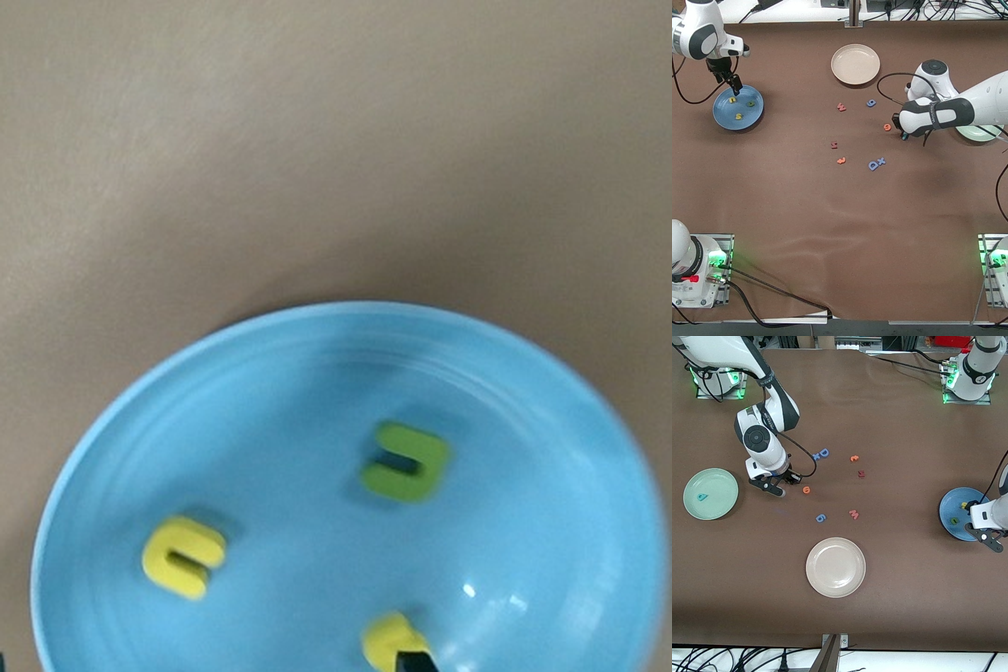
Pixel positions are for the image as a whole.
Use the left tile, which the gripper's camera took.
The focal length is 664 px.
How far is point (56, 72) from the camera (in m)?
0.18
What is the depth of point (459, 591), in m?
0.23
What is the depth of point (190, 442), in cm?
20.6
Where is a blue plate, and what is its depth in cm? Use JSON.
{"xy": [512, 514], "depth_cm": 21.5}
